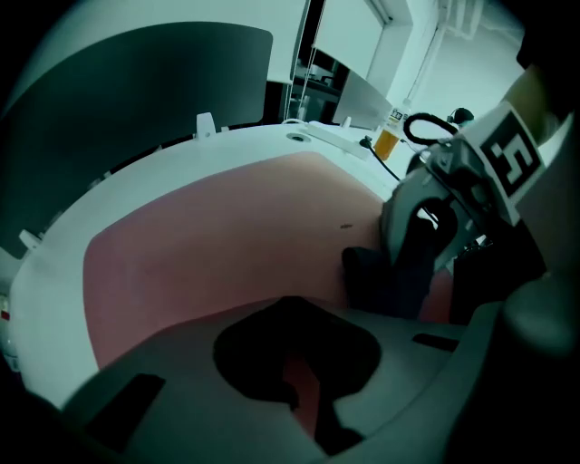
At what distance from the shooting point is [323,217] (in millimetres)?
164

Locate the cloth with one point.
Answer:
[372, 280]

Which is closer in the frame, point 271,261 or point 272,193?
point 271,261

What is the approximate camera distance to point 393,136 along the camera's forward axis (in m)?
0.305

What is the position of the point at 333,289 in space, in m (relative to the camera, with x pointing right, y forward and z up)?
(0.039, 0.115, -0.052)

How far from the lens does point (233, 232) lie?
0.130 metres

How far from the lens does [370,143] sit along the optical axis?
293 millimetres

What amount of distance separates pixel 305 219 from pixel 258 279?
8.4 centimetres

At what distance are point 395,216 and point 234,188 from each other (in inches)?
7.33

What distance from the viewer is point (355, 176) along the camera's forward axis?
252 millimetres

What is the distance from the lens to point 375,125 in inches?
28.34

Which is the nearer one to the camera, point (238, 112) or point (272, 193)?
point (272, 193)

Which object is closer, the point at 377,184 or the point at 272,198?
the point at 272,198

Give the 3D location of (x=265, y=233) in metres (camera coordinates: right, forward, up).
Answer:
(-0.025, 0.136, -0.002)

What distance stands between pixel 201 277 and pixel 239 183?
0.417ft

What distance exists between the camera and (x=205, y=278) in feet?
0.328

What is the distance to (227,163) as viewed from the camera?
19.8 cm

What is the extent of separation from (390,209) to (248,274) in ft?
0.479

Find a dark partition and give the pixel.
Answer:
(137, 91)
